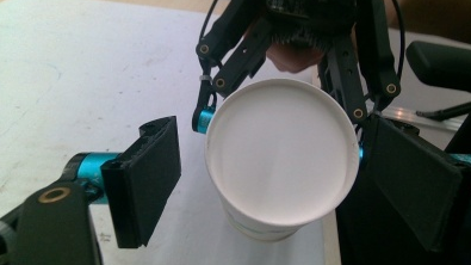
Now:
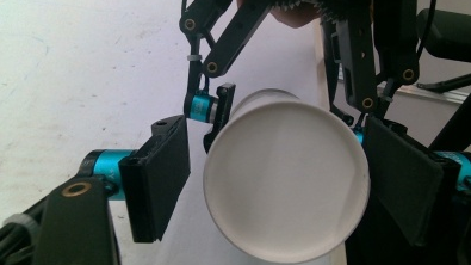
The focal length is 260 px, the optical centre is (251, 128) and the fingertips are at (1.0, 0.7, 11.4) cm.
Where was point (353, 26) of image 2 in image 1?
[339, 51]
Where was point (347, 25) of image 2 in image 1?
[334, 51]
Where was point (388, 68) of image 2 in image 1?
[373, 88]
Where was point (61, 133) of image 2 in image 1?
[66, 153]
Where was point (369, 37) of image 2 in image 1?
[353, 59]
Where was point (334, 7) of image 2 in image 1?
[322, 37]
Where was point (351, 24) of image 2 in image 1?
[337, 49]
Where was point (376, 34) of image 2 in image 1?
[360, 60]
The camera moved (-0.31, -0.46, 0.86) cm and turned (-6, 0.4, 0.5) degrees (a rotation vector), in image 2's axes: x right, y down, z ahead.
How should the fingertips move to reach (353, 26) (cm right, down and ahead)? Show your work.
Same point in image 1: (339, 51)
Lens distortion: small
With the camera's turn undone = (339, 51) rotated by (6, -0.4, -0.5) degrees = (339, 20)
Parallax in x = 339 - 353 = -14 px
Pixels from centre = 339 - 251 = 88 px
Depth = (focal length * move right - pixels from centre * move ahead) / parallax = (260 * (-0.31) - 88 * 0.86) / (-14) = (-80.6 - 75.68) / (-14) = -156.28 / (-14) = 11.2 cm
Right of the camera = (x - centre x) * depth / focal length = (353 - 251) * 11.2 / 260 = 4.4 cm
Down from the camera = (y - centre y) * depth / focal length = (26 - 128) * 11.2 / 260 = -4.4 cm
From the fingertips = (right, down, depth) - fingertips = (4.4, -4.4, 11.2) - (1.0, 0.7, 11.4) = (3.4, -5.1, -0.2) cm
Between the fingers? no
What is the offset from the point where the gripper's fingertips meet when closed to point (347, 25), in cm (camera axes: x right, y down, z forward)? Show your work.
Same point in image 1: (334, 51)
Lens distortion: small
With the camera's turn undone = (334, 51) rotated by (6, -0.4, -0.5) degrees = (334, 20)
Parallax in x = 334 - 347 = -13 px
Pixels from centre = 334 - 251 = 83 px
Depth = (focal length * move right - pixels from centre * move ahead) / parallax = (260 * (-0.31) - 83 * 0.86) / (-13) = (-80.6 - 71.38) / (-13) = -151.98 / (-13) = 11.7 cm
Right of the camera = (x - centre x) * depth / focal length = (347 - 251) * 11.7 / 260 = 4.3 cm
Down from the camera = (y - centre y) * depth / focal length = (25 - 128) * 11.7 / 260 = -4.6 cm
From the fingertips = (right, down, depth) - fingertips = (4.3, -4.6, 11.7) - (1.0, 0.7, 11.4) = (3.3, -5.3, 0.3) cm
Between the fingers? no
